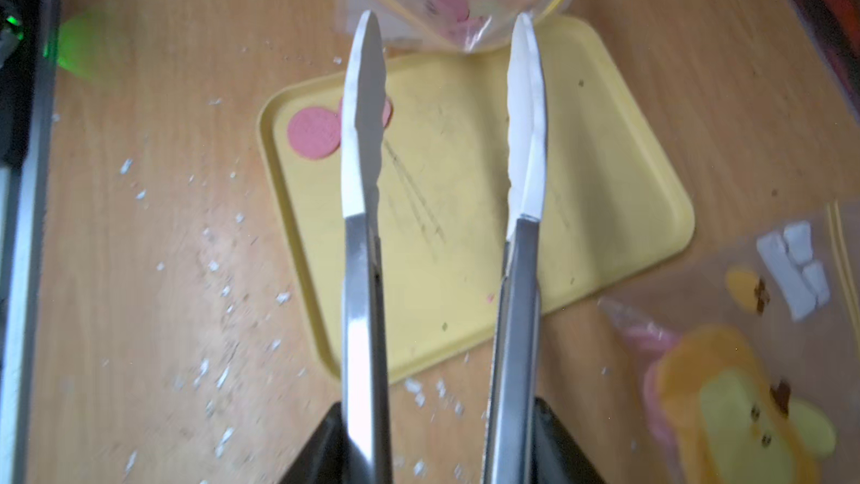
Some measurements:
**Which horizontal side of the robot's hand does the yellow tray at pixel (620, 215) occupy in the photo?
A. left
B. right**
B

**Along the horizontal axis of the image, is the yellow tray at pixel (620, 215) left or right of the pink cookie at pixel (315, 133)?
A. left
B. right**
B

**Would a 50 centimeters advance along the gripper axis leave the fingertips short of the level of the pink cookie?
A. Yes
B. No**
B

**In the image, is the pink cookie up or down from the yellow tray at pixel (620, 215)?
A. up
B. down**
A

